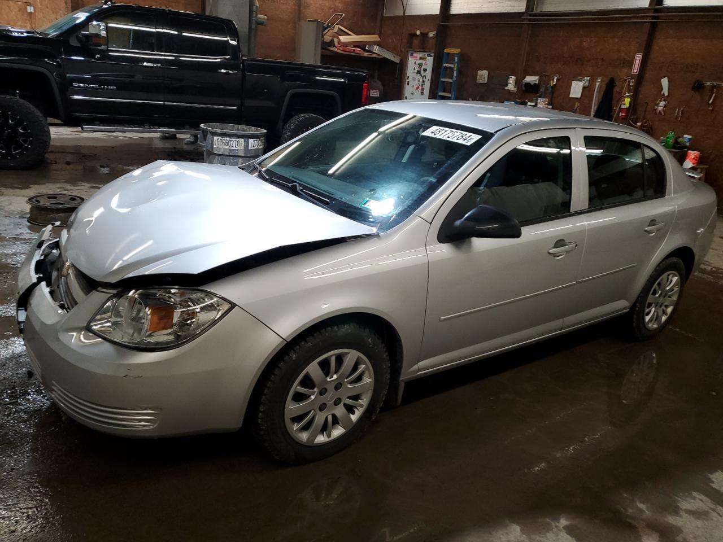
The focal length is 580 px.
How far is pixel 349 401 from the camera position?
2.40 meters

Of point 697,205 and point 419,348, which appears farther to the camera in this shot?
point 697,205

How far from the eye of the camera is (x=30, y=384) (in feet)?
8.90

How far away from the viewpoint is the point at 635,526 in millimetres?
2250

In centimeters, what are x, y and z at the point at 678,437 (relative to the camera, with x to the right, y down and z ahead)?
(157, 83, 286)

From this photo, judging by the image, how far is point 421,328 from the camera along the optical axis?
2479 millimetres

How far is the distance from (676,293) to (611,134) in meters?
1.31

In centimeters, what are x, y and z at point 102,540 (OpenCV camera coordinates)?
(-86, 89, 191)

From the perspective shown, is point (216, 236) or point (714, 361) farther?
point (714, 361)

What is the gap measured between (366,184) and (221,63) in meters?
5.59

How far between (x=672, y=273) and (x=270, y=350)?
2.91m

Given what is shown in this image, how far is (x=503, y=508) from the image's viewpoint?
226 centimetres

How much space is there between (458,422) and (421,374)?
36 centimetres

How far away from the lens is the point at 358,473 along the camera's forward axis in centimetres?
236

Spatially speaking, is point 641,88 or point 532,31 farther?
point 532,31

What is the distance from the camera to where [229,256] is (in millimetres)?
2055

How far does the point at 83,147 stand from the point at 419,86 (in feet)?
24.6

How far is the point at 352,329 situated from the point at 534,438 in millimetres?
1124

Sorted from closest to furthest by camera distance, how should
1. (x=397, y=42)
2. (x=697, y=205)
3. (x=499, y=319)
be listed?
(x=499, y=319) < (x=697, y=205) < (x=397, y=42)

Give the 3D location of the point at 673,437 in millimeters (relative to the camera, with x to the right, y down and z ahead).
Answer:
(1548, 826, 2861)

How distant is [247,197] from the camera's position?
2609mm

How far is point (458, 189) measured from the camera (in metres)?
2.53

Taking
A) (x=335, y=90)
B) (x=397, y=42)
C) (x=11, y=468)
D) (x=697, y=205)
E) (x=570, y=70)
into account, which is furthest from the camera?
(x=397, y=42)
